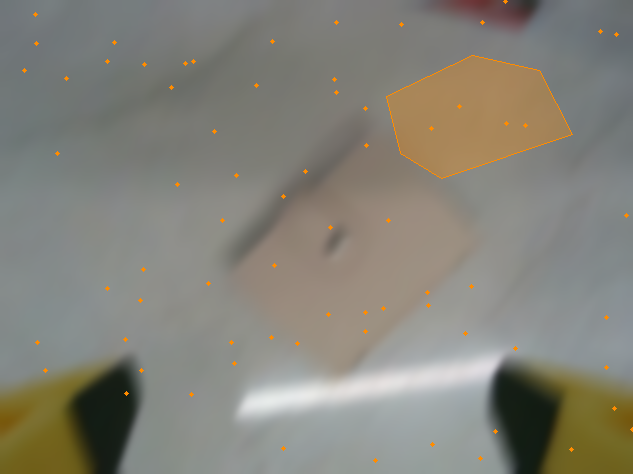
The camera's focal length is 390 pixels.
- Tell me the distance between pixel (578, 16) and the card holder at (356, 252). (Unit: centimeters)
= 16.8
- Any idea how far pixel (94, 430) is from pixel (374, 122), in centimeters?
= 17.6
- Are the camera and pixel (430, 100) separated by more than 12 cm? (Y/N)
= Y
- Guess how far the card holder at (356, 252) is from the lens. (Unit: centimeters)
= 18.8
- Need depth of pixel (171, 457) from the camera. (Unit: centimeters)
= 21.5
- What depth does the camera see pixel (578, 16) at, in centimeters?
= 19.8
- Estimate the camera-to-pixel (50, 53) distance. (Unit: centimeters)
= 19.2
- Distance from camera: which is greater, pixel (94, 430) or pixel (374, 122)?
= pixel (374, 122)
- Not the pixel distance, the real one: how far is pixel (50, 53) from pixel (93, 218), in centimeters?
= 8.4
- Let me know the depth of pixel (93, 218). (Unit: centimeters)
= 20.1
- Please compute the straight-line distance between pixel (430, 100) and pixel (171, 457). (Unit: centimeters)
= 24.0
